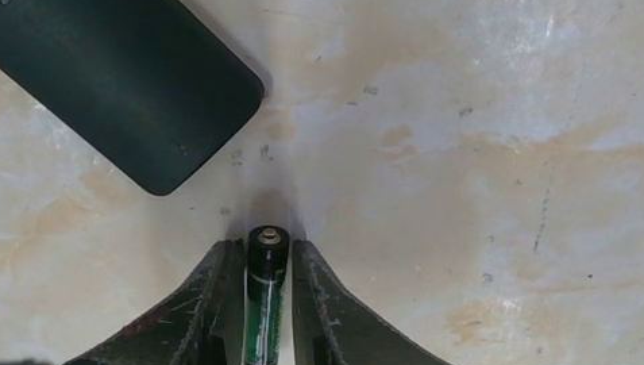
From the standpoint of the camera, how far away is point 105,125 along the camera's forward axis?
127 millimetres

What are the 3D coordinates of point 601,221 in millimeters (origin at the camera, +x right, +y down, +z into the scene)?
(68, 9, 149)

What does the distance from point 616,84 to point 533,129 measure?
0.064 feet

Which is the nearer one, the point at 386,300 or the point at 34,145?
the point at 34,145

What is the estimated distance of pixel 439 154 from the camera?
5.48 inches

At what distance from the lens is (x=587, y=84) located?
13.2cm

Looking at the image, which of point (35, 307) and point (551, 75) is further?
point (35, 307)

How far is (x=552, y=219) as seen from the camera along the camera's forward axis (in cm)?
14.8

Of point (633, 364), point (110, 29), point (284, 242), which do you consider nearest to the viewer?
point (110, 29)

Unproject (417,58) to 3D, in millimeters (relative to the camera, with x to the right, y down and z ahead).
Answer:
(21, -27, 128)

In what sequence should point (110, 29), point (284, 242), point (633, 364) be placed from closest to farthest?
point (110, 29) → point (284, 242) → point (633, 364)

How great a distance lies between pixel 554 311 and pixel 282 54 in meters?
0.100

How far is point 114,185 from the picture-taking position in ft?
0.462

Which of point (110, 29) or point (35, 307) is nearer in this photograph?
point (110, 29)

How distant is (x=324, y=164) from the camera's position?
0.140m

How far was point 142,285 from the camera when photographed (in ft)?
0.508

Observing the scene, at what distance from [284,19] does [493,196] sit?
6.6cm

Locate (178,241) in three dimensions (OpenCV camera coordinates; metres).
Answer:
(-0.037, 0.015, 0.149)

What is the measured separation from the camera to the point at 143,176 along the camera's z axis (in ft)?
0.440

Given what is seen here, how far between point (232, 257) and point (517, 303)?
0.080 metres

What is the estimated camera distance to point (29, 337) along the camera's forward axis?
0.163 metres

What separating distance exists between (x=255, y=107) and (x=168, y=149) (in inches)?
0.88

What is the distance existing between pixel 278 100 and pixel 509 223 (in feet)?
0.214
